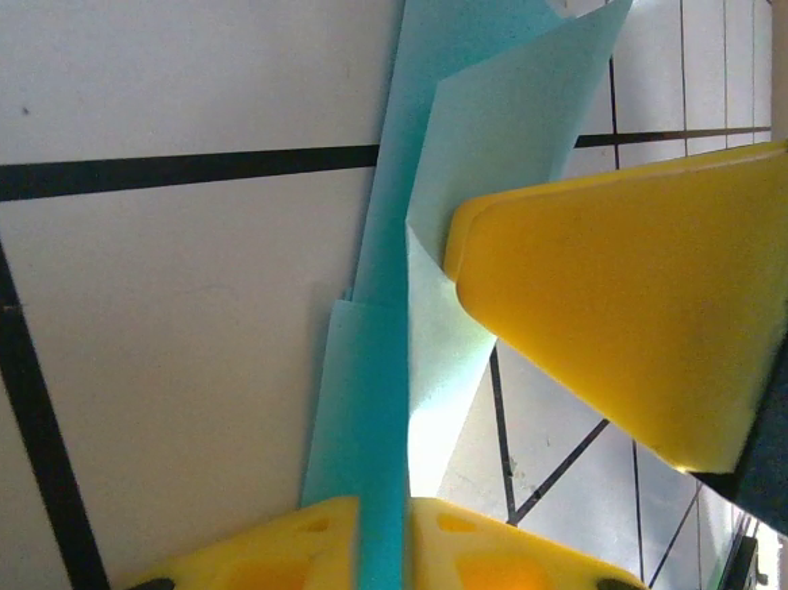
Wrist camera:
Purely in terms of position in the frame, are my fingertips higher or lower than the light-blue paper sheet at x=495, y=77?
Lower.
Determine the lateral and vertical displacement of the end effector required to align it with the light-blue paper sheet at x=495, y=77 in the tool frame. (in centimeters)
2.1 centimetres to the right, then 7.0 centimetres up.
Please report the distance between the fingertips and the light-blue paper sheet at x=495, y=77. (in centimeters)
8.5 centimetres.
